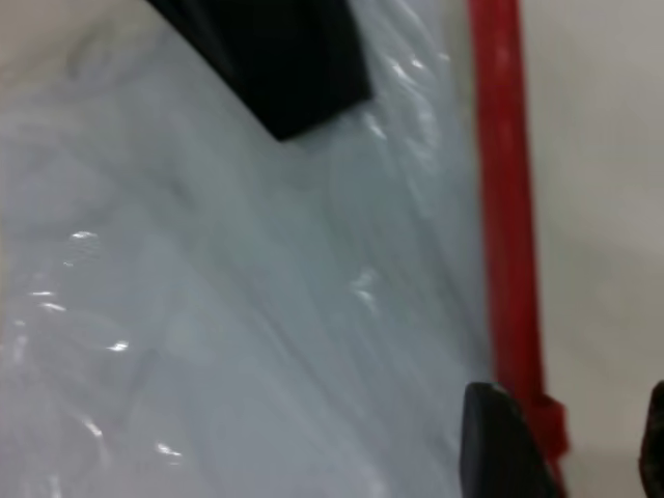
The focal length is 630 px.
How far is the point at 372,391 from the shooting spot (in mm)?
242

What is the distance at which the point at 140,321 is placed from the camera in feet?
0.90

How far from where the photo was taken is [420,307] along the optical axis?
0.25 metres

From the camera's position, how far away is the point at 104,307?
0.908 feet

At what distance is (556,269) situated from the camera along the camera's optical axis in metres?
0.26

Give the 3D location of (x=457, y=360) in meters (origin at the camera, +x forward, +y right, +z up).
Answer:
(0.237, 0.049, -0.040)

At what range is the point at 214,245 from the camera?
283 mm

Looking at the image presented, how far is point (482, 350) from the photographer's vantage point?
0.24 m

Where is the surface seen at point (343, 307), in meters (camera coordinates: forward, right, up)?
(0.253, 0.007, -0.021)

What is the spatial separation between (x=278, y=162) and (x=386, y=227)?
6.8cm

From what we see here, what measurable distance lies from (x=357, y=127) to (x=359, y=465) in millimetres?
141

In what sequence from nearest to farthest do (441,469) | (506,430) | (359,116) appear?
(506,430) → (441,469) → (359,116)

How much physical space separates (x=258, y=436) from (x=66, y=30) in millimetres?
239

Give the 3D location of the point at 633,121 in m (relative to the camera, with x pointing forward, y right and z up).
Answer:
(0.286, 0.138, 0.060)

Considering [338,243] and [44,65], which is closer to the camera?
[338,243]

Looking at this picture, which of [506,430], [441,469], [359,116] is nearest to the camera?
[506,430]

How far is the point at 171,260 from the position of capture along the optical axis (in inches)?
11.11

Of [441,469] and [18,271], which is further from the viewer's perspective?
[18,271]

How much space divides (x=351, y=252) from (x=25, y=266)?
0.15 metres

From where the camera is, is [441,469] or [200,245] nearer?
[441,469]

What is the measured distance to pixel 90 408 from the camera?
26.1 cm

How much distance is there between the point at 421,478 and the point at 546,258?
104 mm

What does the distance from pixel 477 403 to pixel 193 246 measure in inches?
7.59
